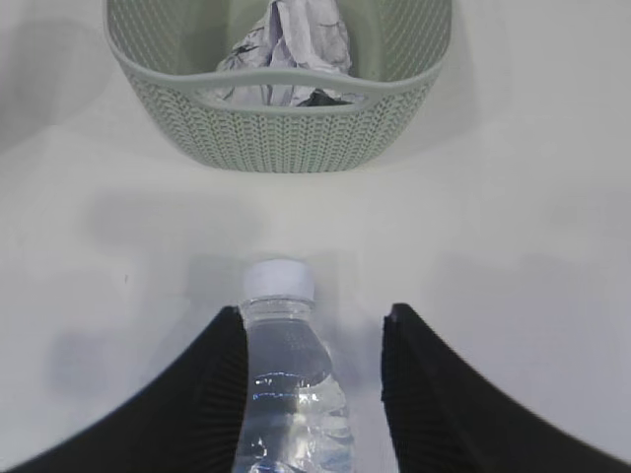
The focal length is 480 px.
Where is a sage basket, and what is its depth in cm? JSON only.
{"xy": [281, 138], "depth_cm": 22.4}
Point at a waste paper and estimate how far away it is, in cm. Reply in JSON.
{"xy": [297, 40], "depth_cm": 24.9}
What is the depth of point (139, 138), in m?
0.282
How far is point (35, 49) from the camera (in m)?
0.306
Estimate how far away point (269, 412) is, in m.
0.177
